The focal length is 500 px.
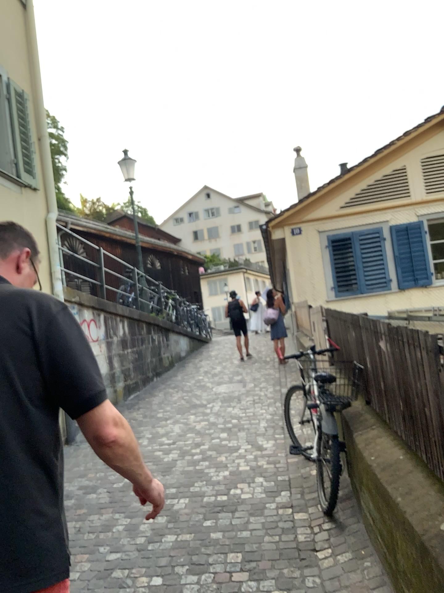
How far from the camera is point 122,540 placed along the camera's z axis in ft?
10.7

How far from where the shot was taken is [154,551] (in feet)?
10.1

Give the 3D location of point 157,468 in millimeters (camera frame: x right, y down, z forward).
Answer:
(-604, 1590, 4586)

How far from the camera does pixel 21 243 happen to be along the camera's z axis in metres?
1.33

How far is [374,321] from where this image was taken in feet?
8.89

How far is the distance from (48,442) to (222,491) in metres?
3.08

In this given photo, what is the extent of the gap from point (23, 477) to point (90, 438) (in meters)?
0.17

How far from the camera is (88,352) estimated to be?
1.12 meters

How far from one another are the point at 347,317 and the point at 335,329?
0.39 metres

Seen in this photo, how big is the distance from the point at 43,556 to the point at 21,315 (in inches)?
19.9

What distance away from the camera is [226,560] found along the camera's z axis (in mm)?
2873

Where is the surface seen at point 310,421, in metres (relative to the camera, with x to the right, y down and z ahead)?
(0.76, 1.11, 4.36)

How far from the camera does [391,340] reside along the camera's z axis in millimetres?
2361

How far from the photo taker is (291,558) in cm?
282

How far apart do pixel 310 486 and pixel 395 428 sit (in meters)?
1.53

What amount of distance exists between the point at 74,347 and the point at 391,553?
195 centimetres

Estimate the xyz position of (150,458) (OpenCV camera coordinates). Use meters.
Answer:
(-0.70, 1.59, 4.84)

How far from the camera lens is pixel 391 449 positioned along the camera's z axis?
2.58 meters
